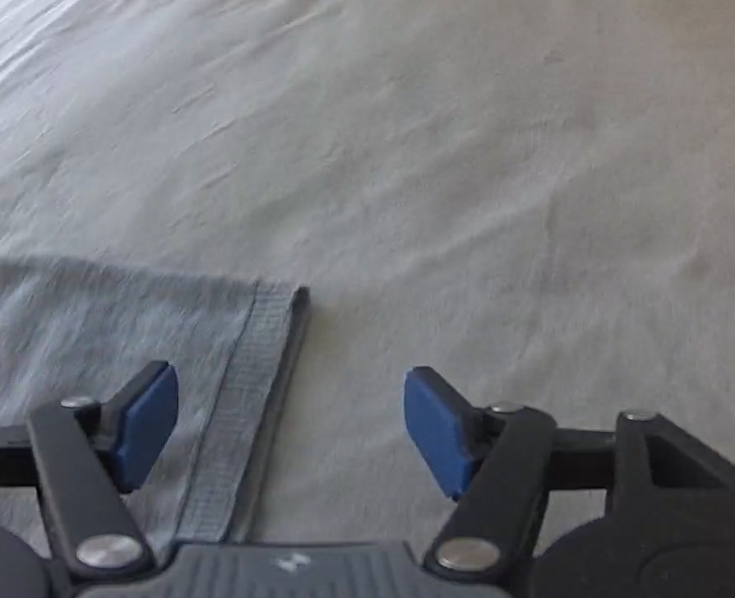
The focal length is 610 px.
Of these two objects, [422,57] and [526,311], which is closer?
[526,311]

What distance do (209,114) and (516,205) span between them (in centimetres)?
16.4

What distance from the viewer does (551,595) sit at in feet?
0.176

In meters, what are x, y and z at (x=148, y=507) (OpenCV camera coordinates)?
(-0.070, 0.071, 0.187)

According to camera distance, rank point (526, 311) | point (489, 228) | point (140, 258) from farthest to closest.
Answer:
point (140, 258) → point (489, 228) → point (526, 311)

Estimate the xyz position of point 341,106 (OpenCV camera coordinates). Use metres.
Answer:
(-0.011, -0.088, 0.273)

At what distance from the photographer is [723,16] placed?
0.803ft

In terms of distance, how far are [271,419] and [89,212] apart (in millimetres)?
153

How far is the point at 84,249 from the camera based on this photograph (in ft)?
0.861

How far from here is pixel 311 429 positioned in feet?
0.633

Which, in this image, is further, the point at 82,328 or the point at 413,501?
the point at 82,328

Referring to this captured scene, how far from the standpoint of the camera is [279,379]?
0.673 feet

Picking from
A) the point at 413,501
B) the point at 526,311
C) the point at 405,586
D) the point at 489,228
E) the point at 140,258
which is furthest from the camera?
the point at 140,258

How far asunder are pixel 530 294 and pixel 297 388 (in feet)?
0.275

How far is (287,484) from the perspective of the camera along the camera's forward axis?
0.605ft

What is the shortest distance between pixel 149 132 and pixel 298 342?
160 mm

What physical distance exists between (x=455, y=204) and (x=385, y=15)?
0.137 m

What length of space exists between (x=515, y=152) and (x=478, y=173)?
1.8 cm

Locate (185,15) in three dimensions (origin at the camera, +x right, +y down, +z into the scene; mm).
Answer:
(-117, -185, 358)

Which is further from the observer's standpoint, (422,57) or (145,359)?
(422,57)

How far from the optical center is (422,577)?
5.7 cm

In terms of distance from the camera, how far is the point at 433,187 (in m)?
0.236

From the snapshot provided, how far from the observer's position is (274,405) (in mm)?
200
